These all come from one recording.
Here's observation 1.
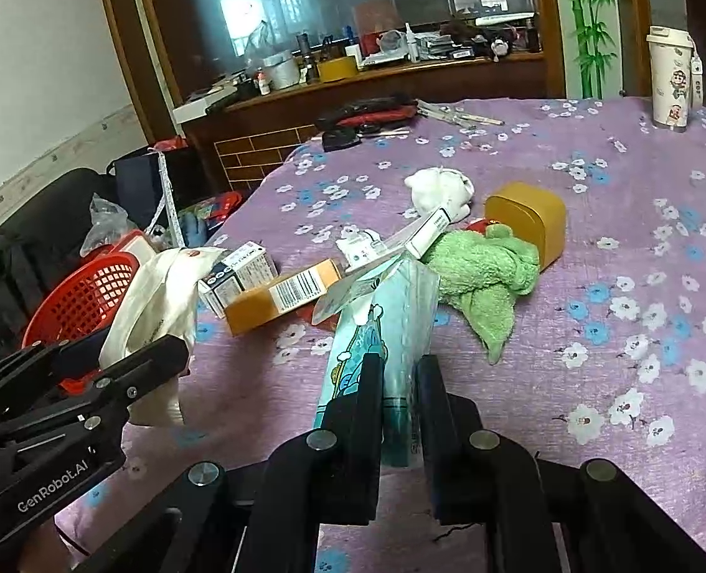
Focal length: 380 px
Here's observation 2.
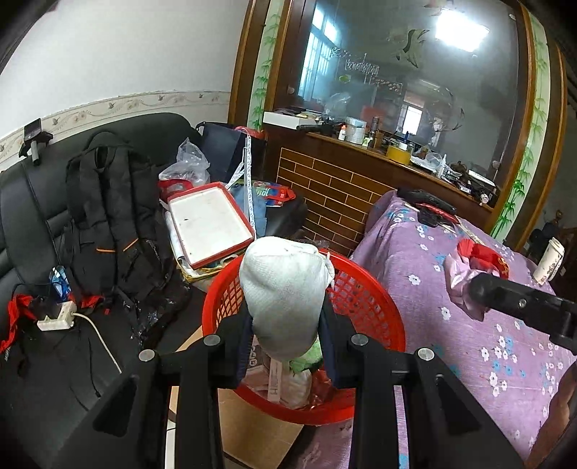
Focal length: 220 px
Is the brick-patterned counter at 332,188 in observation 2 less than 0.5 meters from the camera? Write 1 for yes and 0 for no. 0
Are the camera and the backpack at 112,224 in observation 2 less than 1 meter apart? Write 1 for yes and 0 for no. 1
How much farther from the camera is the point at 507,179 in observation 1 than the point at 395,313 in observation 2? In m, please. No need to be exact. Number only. 0.21
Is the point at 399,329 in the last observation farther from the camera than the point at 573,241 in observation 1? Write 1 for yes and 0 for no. 0
